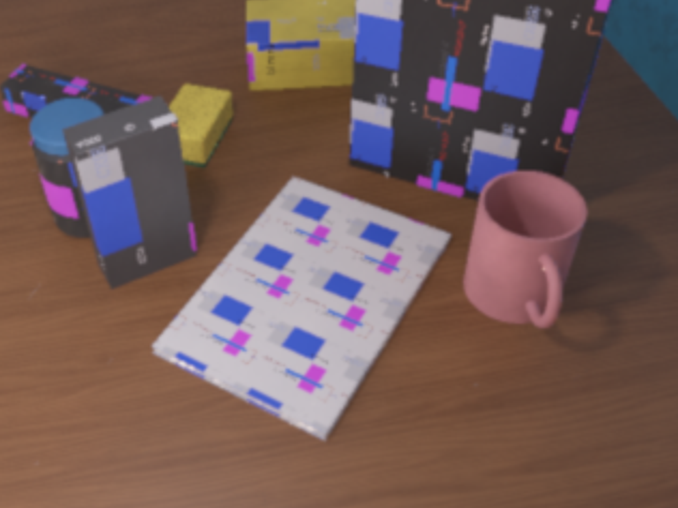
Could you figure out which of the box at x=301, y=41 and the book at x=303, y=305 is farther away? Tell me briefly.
The more distant is the box.
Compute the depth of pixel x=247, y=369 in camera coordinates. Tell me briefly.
Roughly 71.2cm.
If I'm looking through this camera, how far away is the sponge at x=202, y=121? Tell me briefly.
Depth: 88.6cm.
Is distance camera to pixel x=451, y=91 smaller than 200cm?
yes
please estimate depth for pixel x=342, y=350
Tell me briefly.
I'd say 72.9cm.
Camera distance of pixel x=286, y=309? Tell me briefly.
It's roughly 75.7cm from the lens.
